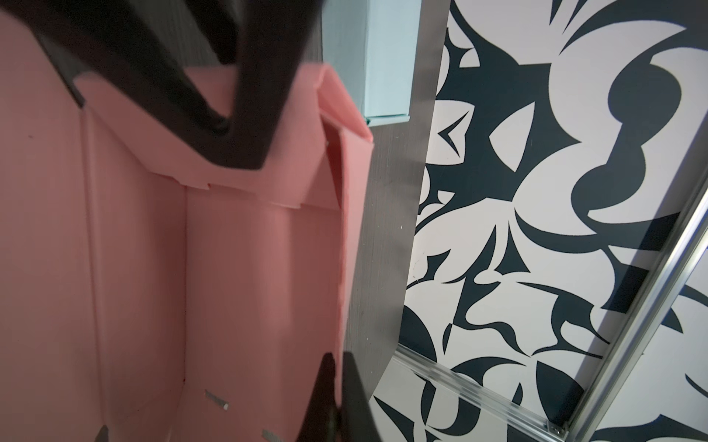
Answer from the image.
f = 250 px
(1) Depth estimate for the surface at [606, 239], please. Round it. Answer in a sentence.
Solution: Relative to the camera, the surface at [606, 239] sits at a depth of 45 centimeters.
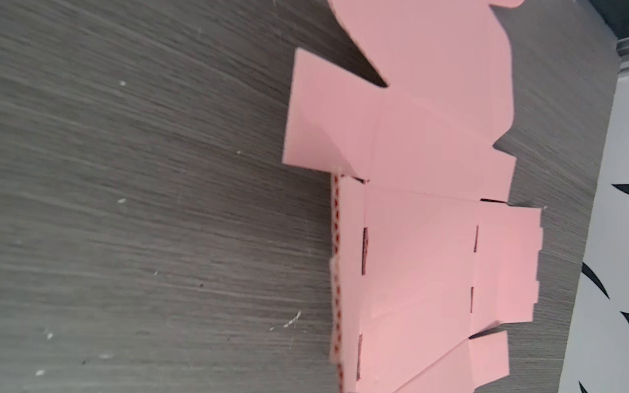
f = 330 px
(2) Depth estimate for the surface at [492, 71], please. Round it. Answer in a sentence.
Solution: Relative to the camera, the surface at [492, 71] sits at a depth of 25 centimeters.
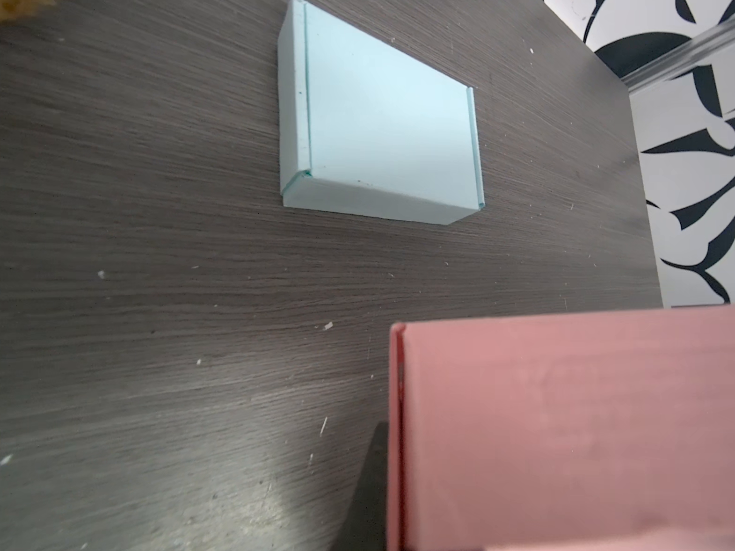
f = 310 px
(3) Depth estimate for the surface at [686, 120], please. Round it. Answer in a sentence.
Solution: Relative to the camera, the surface at [686, 120] sits at a depth of 57 centimeters.
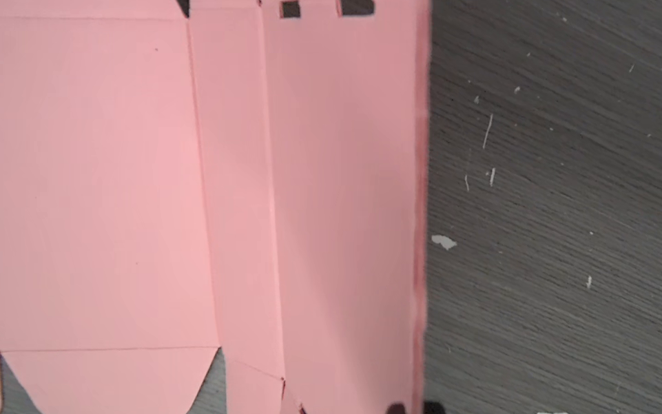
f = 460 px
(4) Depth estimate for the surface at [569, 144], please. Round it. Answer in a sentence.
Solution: Relative to the camera, the surface at [569, 144] sits at a depth of 22 centimeters.
